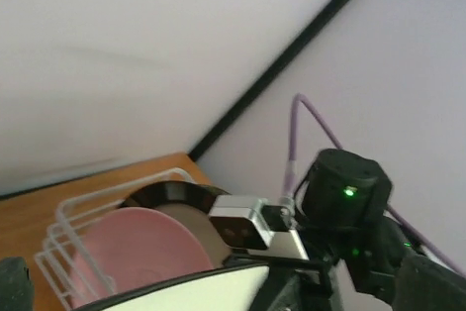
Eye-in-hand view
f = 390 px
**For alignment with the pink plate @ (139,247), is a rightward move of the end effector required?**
No

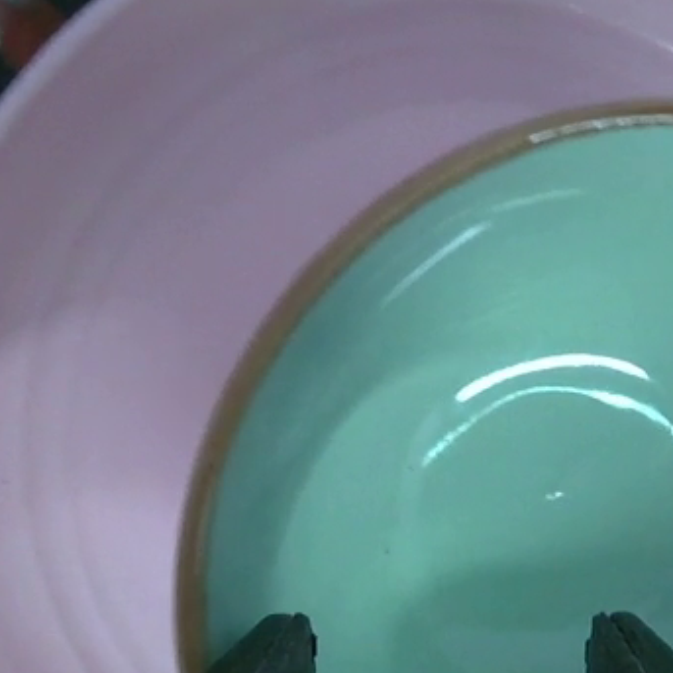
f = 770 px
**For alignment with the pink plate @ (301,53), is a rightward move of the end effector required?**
No

